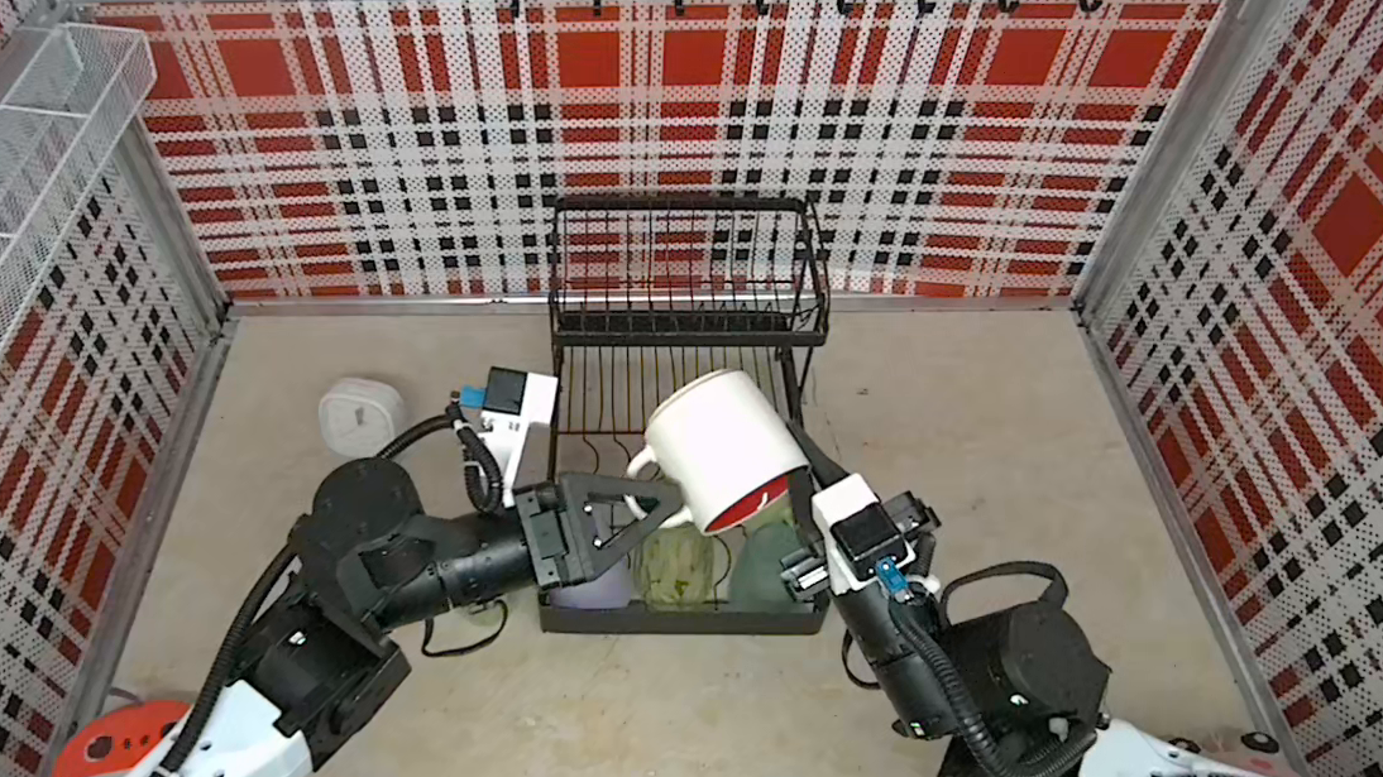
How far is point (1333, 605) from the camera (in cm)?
86.7
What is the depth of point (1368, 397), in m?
0.821
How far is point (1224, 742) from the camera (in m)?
0.836
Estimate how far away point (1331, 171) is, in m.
0.859
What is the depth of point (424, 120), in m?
1.069
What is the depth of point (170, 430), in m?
1.161
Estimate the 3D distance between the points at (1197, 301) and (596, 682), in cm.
80.6
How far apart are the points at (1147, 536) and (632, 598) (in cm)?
57.8
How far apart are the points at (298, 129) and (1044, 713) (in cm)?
96.4
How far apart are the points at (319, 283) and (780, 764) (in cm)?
85.0
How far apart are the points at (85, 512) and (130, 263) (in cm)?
29.6
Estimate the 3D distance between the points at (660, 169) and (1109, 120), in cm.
52.0
